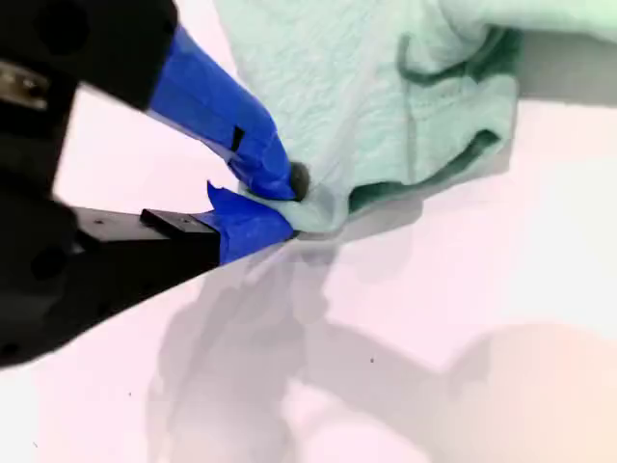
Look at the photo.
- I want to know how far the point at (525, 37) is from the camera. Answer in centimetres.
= 10.6
